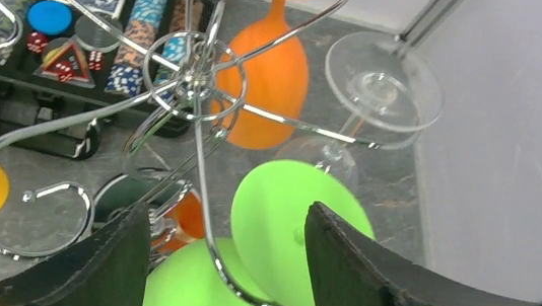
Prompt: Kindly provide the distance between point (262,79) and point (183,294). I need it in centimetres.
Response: Estimated: 16.0 centimetres.

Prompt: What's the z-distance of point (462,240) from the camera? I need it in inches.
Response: Roughly 23.8 inches.

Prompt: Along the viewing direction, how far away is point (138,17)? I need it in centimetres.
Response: Roughly 54.9 centimetres.

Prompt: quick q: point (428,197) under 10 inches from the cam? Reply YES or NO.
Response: NO

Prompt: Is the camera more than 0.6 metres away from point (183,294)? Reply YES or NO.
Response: NO

